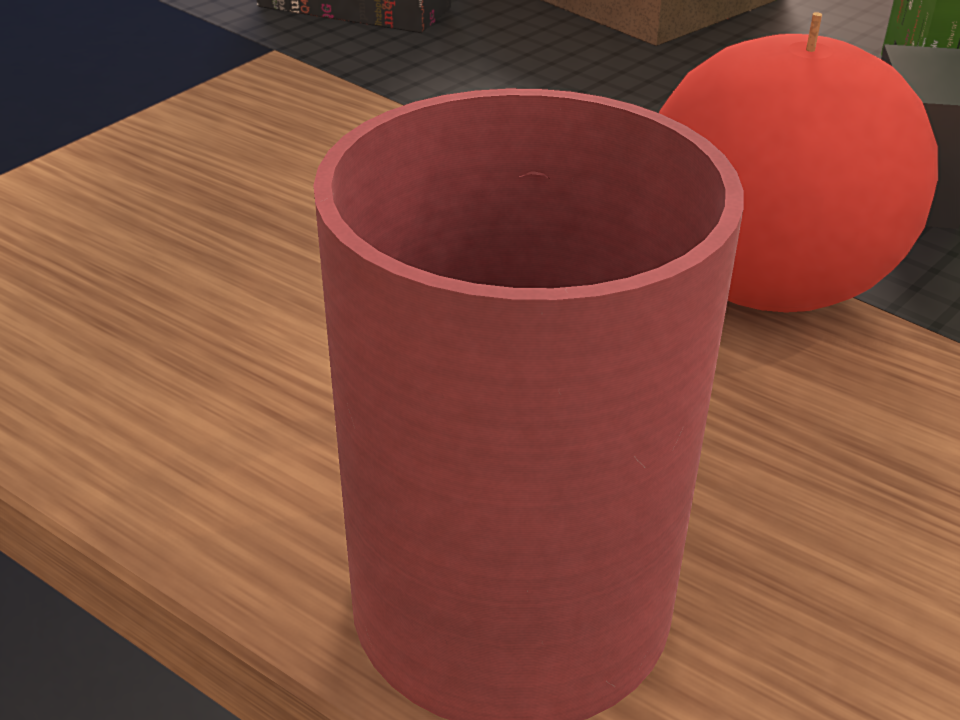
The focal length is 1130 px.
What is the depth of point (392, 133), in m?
0.213
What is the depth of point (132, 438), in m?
0.300
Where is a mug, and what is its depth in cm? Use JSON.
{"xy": [521, 395], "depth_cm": 17.6}
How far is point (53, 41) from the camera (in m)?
2.778
